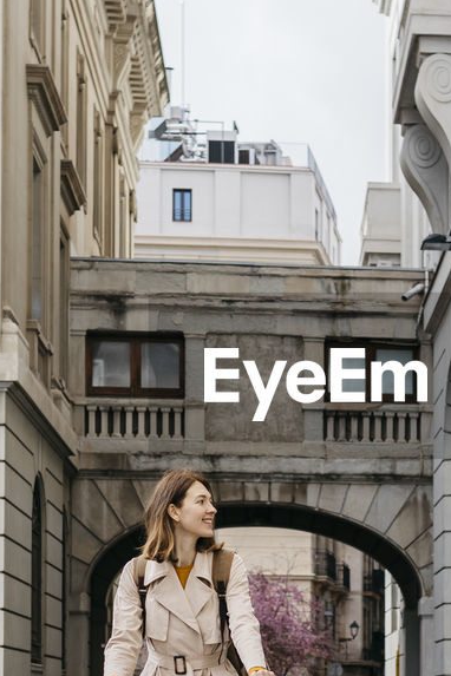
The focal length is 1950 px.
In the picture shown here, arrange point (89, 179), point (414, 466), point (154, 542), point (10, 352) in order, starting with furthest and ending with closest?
point (89, 179)
point (414, 466)
point (10, 352)
point (154, 542)

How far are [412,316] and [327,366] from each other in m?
1.71

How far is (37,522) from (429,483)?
7.48 meters

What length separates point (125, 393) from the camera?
3220cm

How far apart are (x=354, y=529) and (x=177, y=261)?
5464 millimetres

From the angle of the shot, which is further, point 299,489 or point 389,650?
point 389,650

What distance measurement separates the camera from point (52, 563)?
29.2 meters

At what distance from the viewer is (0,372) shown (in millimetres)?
23568

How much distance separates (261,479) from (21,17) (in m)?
9.30

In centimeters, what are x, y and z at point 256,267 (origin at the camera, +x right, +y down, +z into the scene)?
(52, -117, 3234)

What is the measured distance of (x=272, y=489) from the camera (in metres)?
32.0

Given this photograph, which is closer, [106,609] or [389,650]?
[106,609]

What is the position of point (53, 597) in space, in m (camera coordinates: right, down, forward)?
(-2.58, 3.90, 29.38)

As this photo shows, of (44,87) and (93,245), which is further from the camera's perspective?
(93,245)

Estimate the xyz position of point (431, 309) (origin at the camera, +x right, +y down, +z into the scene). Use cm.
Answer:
(331, -46, 3132)

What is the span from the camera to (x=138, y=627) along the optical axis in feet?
23.5

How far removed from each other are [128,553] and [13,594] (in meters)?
8.38

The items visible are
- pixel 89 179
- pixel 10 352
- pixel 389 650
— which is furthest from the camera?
pixel 389 650

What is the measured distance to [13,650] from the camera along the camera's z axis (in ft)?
79.3

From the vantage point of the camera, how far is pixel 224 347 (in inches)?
1271

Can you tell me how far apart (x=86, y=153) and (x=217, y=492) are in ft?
31.4

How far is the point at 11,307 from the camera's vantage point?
80.7 ft

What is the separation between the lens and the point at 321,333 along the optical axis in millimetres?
32501
